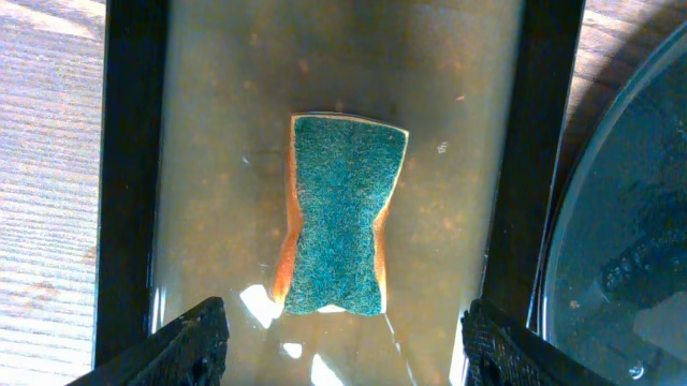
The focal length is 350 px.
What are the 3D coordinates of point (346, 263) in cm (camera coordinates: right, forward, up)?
(0.0, 15.3, -3.0)

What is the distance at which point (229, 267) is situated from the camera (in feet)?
0.593

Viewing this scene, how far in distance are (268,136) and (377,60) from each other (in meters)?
0.067

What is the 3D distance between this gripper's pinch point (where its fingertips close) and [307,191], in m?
0.068

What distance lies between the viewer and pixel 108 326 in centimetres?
14.6

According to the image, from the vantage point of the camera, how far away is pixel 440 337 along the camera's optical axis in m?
0.196

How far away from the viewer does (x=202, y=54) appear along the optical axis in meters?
0.167

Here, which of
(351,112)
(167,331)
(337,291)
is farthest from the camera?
(351,112)

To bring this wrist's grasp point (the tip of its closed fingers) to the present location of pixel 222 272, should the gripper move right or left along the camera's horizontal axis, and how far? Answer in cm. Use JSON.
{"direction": "left", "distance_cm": 6.3}

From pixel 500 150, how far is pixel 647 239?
0.348 feet

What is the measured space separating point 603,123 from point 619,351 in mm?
136

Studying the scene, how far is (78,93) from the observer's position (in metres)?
0.166

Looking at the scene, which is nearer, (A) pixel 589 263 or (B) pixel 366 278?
(B) pixel 366 278

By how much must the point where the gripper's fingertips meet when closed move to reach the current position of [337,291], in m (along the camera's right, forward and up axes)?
(-0.003, 0.058, -0.009)

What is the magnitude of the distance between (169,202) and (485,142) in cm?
16.7

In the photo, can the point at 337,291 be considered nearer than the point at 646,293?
Yes

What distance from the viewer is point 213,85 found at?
17.0 cm

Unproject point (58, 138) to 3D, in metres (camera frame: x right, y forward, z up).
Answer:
(-0.140, 0.167, 0.027)

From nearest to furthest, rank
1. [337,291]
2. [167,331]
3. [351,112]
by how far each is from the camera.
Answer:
[167,331], [337,291], [351,112]

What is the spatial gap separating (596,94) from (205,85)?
0.208m

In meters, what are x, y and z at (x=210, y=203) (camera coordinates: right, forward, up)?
(-0.069, 0.176, -0.005)

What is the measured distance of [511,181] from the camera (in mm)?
180

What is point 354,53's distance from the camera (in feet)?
0.573

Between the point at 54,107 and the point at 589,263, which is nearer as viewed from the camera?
the point at 54,107

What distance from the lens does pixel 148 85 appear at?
0.155 meters

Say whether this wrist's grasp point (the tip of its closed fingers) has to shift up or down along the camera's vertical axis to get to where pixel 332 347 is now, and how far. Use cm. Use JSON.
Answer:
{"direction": "down", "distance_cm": 5.1}

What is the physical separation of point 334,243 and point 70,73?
0.150 meters
